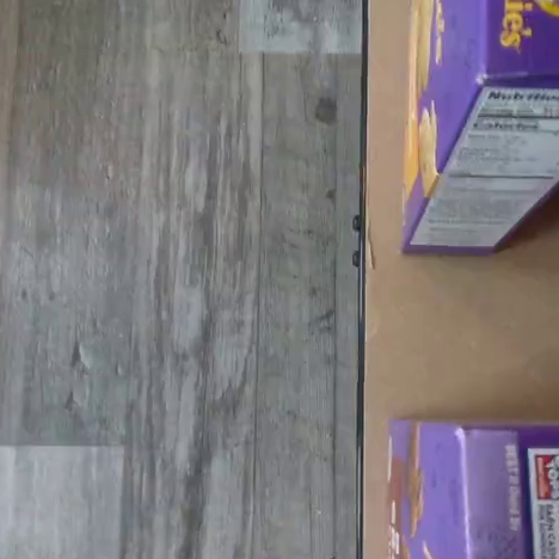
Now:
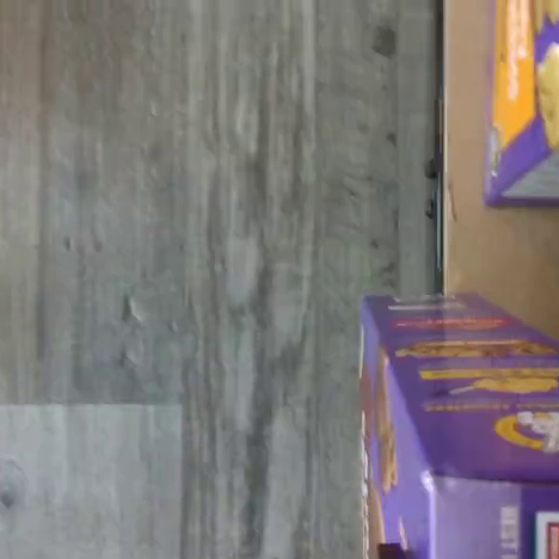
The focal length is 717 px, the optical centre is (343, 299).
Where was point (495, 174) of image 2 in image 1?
[404, 225]
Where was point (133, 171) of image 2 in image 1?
[88, 226]
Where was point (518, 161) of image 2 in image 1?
[412, 212]
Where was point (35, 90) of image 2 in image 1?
[2, 153]
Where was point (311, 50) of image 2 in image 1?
[256, 118]
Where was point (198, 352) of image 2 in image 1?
[143, 396]
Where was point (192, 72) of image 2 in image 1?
[147, 137]
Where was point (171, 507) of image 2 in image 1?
[110, 546]
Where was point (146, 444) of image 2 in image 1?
[89, 484]
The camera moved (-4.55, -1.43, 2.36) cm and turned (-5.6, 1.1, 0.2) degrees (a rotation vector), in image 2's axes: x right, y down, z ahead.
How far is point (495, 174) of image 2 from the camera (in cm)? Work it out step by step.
Match in image 1: (404, 225)
Lens distortion: small
Corrected for the turn = (404, 225) rotated by (5.6, -1.1, -0.2) degrees = (391, 153)
Shift in x = 391 - 495 = -104 px
Pixels from centre = 391 - 343 = 48 px
Depth = (focal length × move right - pixels from centre × move ahead) / shift = (717 × (-4.55) - 48 × 2.36) / (-104) = (-3262.35 - 113.28) / (-104) = -3375.63 / (-104) = 32.5 cm
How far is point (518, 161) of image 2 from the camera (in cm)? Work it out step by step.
Match in image 1: (412, 212)
Lens distortion: small
Corrected for the turn = (412, 212) rotated by (5.6, -1.1, -0.2) degrees = (399, 140)
Shift in x = 399 - 518 = -119 px
Pixels from centre = 399 - 343 = 56 px
Depth = (focal length × move right - pixels from centre × move ahead) / shift = (717 × (-4.55) - 56 × 2.36) / (-119) = (-3262.35 - 132.16) / (-119) = -3394.51 / (-119) = 28.5 cm
